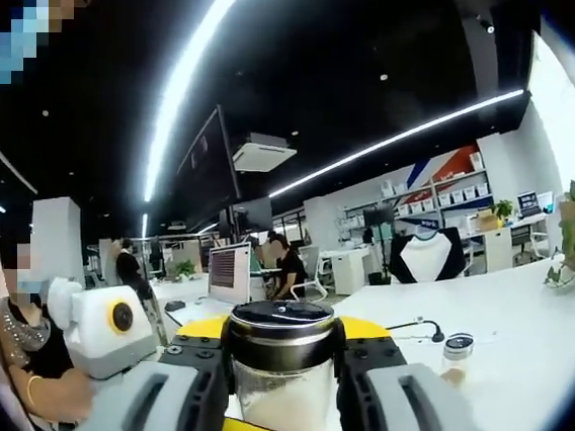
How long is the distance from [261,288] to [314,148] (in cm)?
282.4

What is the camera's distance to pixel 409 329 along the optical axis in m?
0.50

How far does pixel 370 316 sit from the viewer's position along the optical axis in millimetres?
703

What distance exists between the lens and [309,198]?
6513 mm

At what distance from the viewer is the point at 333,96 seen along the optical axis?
251.4cm

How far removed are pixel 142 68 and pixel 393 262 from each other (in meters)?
2.66

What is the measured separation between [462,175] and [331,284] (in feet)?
12.44

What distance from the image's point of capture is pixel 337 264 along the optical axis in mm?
3528

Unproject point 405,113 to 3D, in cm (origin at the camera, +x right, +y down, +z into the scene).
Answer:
(201.8, -175.3, 293.9)

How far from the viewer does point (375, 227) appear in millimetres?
3806

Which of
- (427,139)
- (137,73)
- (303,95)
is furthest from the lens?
(427,139)

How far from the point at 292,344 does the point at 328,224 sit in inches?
243.49

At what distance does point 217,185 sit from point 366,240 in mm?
5485

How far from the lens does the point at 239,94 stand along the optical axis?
7.236ft

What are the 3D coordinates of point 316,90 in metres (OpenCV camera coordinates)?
(0.374, -1.597, 2.367)

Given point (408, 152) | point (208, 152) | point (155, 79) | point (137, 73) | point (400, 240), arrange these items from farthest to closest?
point (408, 152), point (155, 79), point (137, 73), point (400, 240), point (208, 152)

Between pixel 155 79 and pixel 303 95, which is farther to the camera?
pixel 303 95

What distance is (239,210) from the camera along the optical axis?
215.5 cm

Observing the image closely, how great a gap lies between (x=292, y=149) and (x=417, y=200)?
3.35m

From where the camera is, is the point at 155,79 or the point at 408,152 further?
the point at 408,152

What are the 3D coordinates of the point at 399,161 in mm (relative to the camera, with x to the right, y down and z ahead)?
(2991, -1466, 5016)

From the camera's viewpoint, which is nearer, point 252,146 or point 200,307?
point 200,307

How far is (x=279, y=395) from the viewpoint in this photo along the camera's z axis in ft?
0.25
